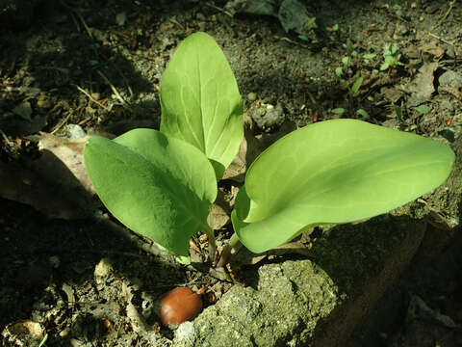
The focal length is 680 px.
### In terms of depth, which comes first from the camera: the green seedling plant at (271,183) or the thin stick at (113,89)? Use a full sentence.
Weighing the green seedling plant at (271,183) against the thin stick at (113,89) for camera distance, the nearer is the green seedling plant.

### What is the true length of the green seedling plant at (271,183), not its size in pixels? Use a full sentence.
From one end to the other, the green seedling plant at (271,183) is roughly 0.150 m.

### Width across the brown acorn, please. Use a full sentence.
Measured across, the brown acorn comes to 0.016 m.

### How wide must the gripper open to fit around the thin stick at (113,89)? Use a full sentence.
The breadth of the thin stick at (113,89) is about 0.002 m.

### When you look at this picture and think about how far things are from the camera, which would you say is nearer, the brown acorn or the broad green leaf at (334,179)? Use a full sentence.
Between the brown acorn and the broad green leaf at (334,179), the one that comes first in depth is the broad green leaf.

### Need the thin stick at (113,89)'s length. Use a full sentence.
The length of the thin stick at (113,89) is about 0.028 m.

### Next: overall length of the broad green leaf at (334,179). Use a full sentence.
The overall length of the broad green leaf at (334,179) works out to 0.089 m.

